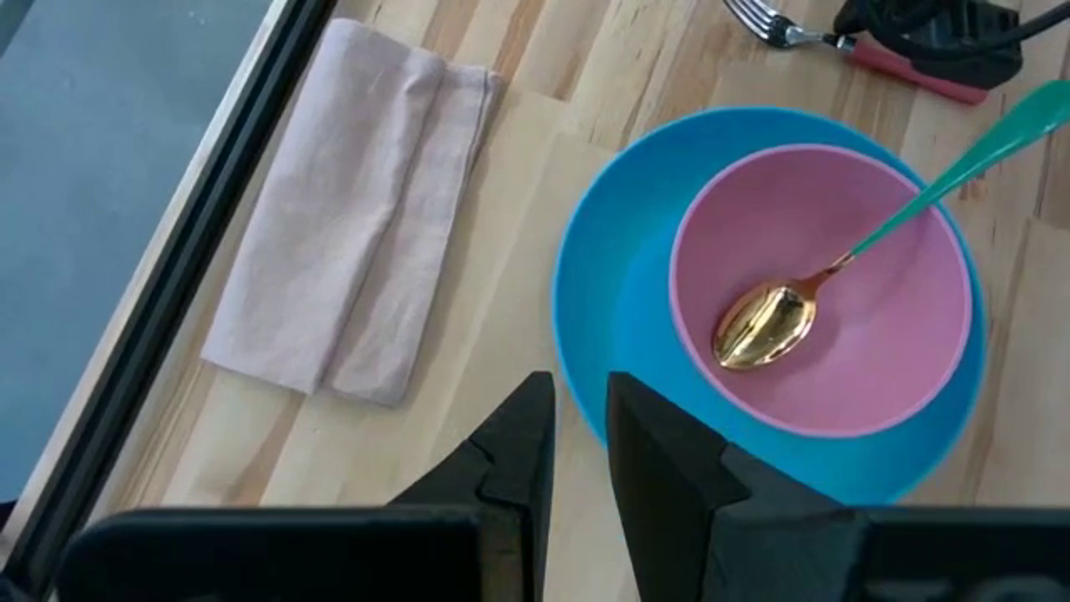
Question: If the cloth located at x=328, y=293 must leave the photo by the nearest side, which way does it travel, left or right?
Answer: Left

Question: If a marble started at the cloth located at x=328, y=293 and rolled straight toward the right edge of the photo, would it cross the photo's centre line?
Answer: Yes

